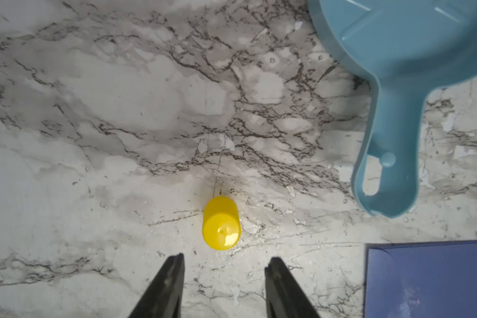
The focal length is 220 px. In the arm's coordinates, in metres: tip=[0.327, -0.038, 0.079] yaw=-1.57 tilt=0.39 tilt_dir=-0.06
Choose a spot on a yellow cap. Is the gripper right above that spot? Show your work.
Yellow cap: at (221, 223)
Where the gripper would land: (219, 221)
Error right in the picture ≈ 0.001 m
Error up in the picture ≈ -0.001 m
Picture right, in the arm's axes = (cos(yaw), sin(yaw)) = (cos(-1.57), sin(-1.57)) = (0.001, -1.000)
Picture up, in the arm's axes = (-sin(yaw), cos(yaw)) = (1.000, 0.001)
Move = error right × picture right + error up × picture up = 0.001 × (0.001, -1.000) + (-0.001) × (1.000, 0.001) = (-0.001, -0.001) m
New position = tip + move = (0.327, -0.038) + (-0.001, -0.001) = (0.326, -0.039) m
Length of the move = √((-0.001)² + (-0.001)²) = 0.001 m
Lined up (within 0.02 m)? 0.001 < 0.02, so yes
